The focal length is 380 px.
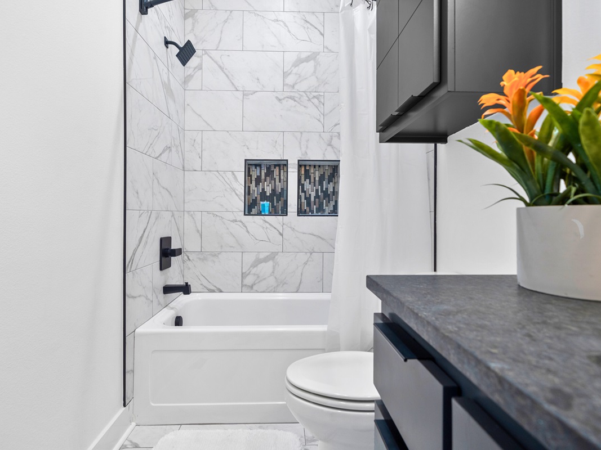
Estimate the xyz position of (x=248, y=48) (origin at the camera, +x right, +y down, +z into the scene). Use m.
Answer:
(-0.38, -1.29, 2.81)

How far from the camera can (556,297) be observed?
2.02ft

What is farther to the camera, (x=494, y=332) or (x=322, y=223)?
(x=322, y=223)

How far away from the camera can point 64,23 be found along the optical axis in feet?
4.16

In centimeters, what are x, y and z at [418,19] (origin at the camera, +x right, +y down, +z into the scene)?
(35, -62, 115)

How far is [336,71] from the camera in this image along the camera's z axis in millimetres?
2859

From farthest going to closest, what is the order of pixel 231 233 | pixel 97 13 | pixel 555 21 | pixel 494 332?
1. pixel 231 233
2. pixel 97 13
3. pixel 555 21
4. pixel 494 332

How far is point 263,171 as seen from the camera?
9.44ft

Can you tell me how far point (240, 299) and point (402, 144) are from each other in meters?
1.51

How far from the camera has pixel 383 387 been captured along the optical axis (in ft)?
2.35

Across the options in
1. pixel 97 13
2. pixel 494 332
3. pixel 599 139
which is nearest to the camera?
pixel 494 332

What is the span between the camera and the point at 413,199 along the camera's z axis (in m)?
1.91

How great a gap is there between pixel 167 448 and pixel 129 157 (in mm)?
1346

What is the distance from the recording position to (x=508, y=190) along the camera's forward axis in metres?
1.29

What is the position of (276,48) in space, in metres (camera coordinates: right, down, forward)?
(-0.17, -1.30, 2.82)

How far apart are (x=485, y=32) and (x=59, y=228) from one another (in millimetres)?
1390

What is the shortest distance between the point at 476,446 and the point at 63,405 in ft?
4.42

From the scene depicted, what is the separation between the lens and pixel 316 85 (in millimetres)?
2832

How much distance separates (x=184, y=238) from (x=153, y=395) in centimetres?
117

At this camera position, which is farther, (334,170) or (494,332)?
(334,170)

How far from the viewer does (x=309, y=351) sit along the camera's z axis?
1941 millimetres

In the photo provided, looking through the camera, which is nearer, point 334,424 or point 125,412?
point 334,424

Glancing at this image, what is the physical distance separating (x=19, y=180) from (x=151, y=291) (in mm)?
1175
